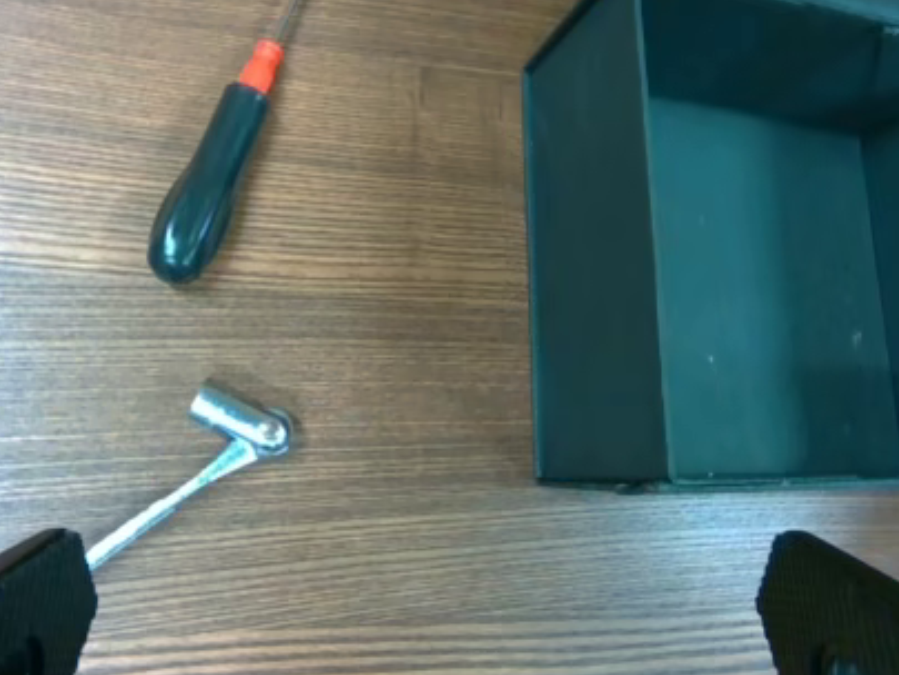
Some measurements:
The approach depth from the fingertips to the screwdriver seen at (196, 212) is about 0.160 m.
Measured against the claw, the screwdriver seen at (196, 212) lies left.
